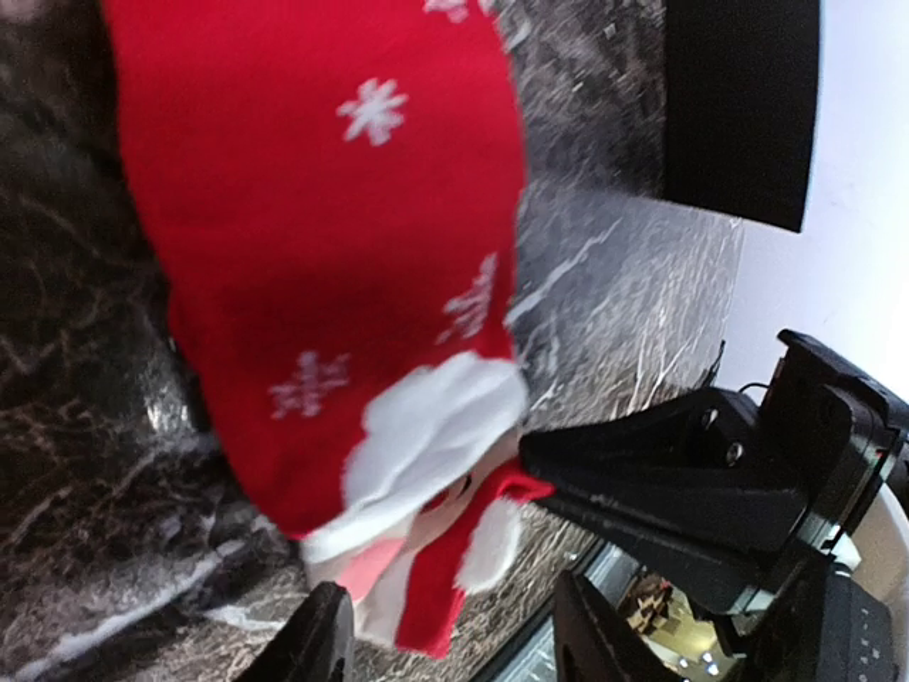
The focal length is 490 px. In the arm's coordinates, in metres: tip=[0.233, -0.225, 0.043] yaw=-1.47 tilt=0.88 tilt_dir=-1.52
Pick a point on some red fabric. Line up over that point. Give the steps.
Red fabric: at (301, 240)
Going straight down, the gripper lands at: (370, 541)
Gap right in the image ≈ -0.003 m
Gap up in the image ≈ 0.069 m
Image right, in the arm's axes = (cos(yaw), sin(yaw)) = (cos(-1.47), sin(-1.47)) = (0.101, -0.995)
Image up, in the arm's axes = (-sin(yaw), cos(yaw)) = (0.995, 0.101)
Move = gap right * image right + gap up * image up = -0.003 * (0.101, -0.995) + 0.069 * (0.995, 0.101) = (0.068, 0.010) m
New position = tip + move = (0.233, -0.225) + (0.068, 0.010) = (0.301, -0.215) m
Distance to move = sqrt(0.068^2 + 0.010^2) = 0.069 m
Lined up before moving (within 0.02 m)? 0.069 >= 0.02, so no
